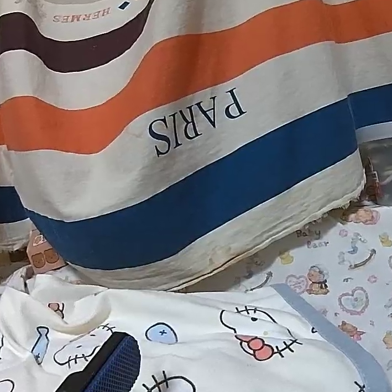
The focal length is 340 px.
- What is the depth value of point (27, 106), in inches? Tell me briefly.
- Looking through the camera, point (27, 106) is about 13.8 in away.
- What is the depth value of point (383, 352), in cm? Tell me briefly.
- Looking through the camera, point (383, 352) is about 27.8 cm away.
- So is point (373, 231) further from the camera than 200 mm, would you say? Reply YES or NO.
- YES
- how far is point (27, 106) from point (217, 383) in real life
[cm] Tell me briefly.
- In the real scene, point (217, 383) and point (27, 106) are separated by 35.6 cm, point to point.
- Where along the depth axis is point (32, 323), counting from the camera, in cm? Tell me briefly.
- Relative to the camera, point (32, 323) sits at a depth of 18.3 cm.
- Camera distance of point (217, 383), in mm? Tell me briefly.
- Point (217, 383) is at a depth of 124 mm.
